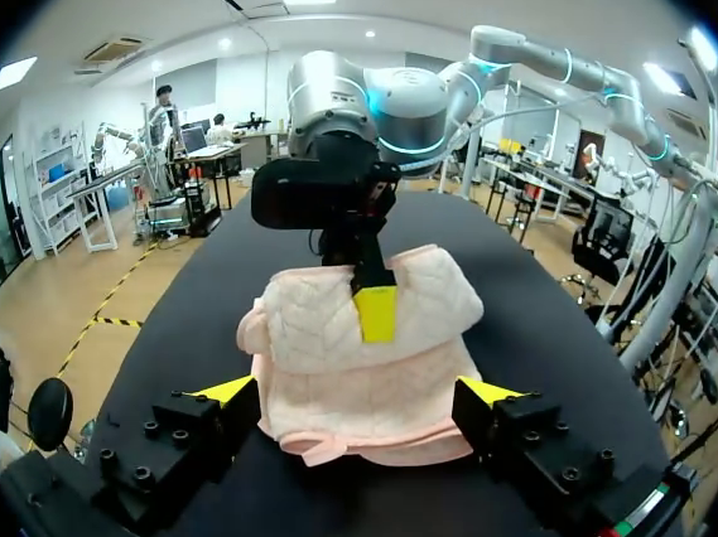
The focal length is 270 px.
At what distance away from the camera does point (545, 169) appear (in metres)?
3.436

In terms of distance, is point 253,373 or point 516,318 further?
point 516,318

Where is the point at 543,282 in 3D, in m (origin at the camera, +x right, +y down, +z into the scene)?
(0.346, 0.023, 0.417)

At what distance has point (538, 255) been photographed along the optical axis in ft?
7.452

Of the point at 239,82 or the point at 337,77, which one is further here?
the point at 239,82

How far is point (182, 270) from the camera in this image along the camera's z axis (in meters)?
0.367

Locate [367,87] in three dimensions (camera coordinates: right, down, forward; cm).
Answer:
(1.2, -21.8, 26.8)

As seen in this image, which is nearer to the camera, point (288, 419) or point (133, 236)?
point (288, 419)

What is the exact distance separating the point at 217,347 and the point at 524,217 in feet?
10.039

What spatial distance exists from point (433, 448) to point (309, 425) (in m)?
0.097

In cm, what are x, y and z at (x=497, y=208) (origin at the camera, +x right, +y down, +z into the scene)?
(179.0, -78.7, 307.1)

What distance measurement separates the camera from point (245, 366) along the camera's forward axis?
23.7 cm

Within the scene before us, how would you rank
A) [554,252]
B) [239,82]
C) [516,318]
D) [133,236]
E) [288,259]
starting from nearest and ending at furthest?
1. [516,318]
2. [288,259]
3. [133,236]
4. [554,252]
5. [239,82]

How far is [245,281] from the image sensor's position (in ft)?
1.163

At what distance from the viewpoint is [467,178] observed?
7.634 feet

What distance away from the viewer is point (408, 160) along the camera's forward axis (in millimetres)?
321

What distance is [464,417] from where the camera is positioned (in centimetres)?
8.5

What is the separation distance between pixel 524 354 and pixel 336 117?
0.335 metres

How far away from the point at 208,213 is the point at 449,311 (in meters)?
2.495

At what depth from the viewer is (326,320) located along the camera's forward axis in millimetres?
189

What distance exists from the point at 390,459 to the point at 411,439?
25mm

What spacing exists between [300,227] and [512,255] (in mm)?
466

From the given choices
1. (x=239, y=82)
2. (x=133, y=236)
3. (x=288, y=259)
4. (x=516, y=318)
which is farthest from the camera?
(x=239, y=82)
